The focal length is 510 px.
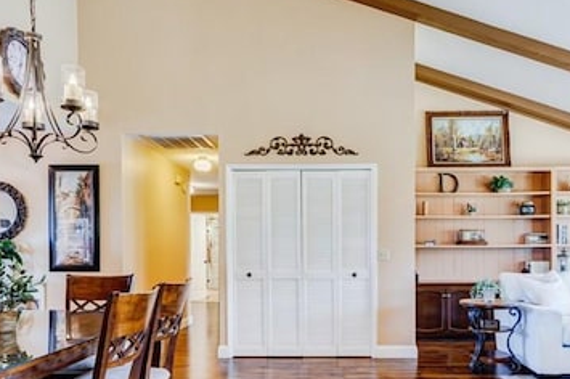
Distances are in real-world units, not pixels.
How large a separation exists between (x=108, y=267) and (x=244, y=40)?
2820 mm

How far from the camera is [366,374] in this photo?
4.50 m

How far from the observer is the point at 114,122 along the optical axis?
5.80 meters

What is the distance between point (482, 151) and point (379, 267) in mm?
2607

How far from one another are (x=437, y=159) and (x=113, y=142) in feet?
13.3

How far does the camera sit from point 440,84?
6.80 metres

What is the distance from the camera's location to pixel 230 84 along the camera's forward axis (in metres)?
5.74

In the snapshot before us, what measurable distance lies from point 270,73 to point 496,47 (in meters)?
2.35

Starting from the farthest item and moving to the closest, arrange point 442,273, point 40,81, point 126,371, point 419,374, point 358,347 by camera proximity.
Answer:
1. point 442,273
2. point 358,347
3. point 419,374
4. point 40,81
5. point 126,371

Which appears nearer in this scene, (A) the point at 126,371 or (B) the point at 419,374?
(A) the point at 126,371

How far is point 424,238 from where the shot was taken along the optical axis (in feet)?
22.2

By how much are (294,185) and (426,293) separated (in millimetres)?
2320

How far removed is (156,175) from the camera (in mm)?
6814

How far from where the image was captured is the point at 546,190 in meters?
6.56

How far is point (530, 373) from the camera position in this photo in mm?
4328

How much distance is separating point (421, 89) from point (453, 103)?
0.49 m

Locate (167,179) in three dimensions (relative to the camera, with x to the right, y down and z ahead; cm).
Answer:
(-157, -11, 729)

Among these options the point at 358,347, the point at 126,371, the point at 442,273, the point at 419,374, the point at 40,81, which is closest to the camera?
the point at 126,371

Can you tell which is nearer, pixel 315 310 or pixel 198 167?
pixel 315 310

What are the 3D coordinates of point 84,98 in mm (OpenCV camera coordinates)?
(-1159, -515, 3242)

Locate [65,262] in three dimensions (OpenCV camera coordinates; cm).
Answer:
(-228, 79, 561)

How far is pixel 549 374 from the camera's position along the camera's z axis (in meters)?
4.09

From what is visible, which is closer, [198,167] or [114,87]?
[114,87]
